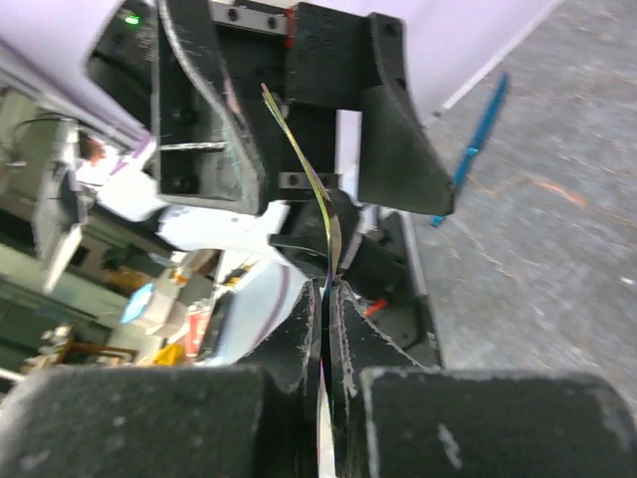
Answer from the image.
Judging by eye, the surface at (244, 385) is 3.4 cm from the camera.
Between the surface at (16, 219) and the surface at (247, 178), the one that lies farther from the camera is the surface at (16, 219).
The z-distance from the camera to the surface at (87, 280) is 402.5 cm.
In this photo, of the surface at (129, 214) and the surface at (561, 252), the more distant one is the surface at (129, 214).
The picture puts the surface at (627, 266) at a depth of 29.1 cm.
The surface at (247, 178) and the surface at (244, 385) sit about 11.4 cm from each other.
